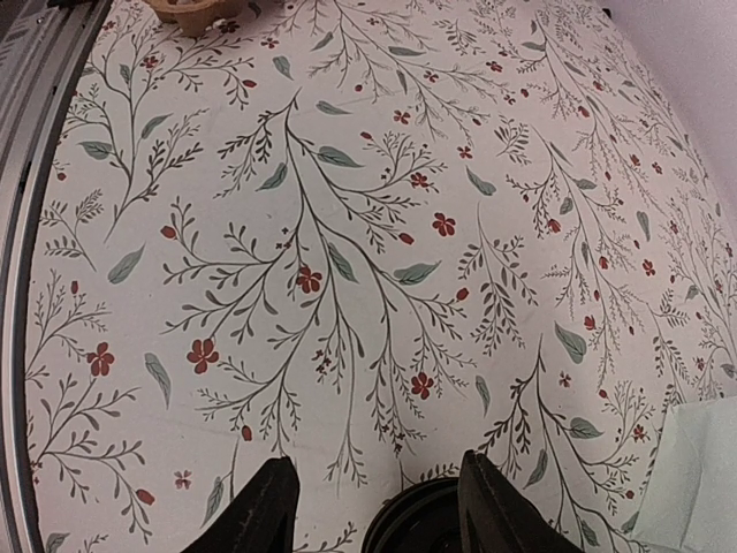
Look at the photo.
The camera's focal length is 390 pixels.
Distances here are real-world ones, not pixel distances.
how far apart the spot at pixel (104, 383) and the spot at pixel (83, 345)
Looks like 2.6cm.
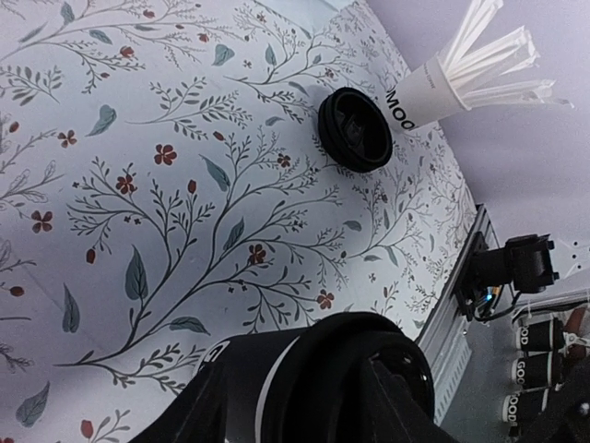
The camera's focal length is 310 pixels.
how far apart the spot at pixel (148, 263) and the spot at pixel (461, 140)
Looks like 63.0cm.
